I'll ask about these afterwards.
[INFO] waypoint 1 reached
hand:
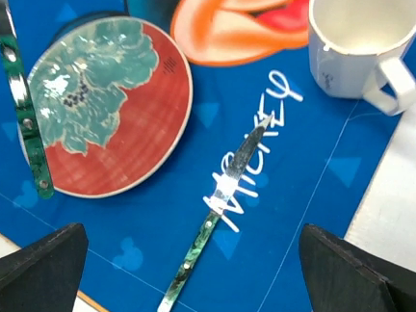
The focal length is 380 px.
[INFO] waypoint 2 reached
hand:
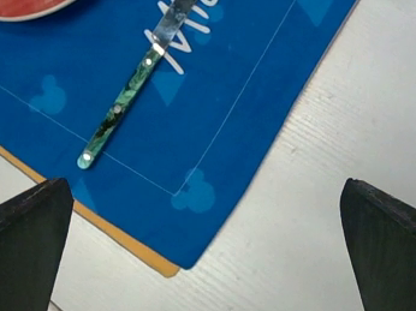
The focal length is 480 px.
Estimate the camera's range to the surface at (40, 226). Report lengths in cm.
12.5 cm, roughly.
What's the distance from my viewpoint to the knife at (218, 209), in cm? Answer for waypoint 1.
Around 38.9 cm.
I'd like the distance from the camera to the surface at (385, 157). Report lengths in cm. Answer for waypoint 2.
35.5 cm, roughly.
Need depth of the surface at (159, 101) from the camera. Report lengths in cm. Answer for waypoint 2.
I'd say 38.9 cm.
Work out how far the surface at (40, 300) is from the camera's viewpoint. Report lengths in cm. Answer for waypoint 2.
That's 12.6 cm.
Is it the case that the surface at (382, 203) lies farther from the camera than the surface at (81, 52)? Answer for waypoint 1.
no
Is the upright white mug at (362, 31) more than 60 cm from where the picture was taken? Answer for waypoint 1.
no
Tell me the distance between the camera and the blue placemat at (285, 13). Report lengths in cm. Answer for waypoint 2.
Its depth is about 37.4 cm.
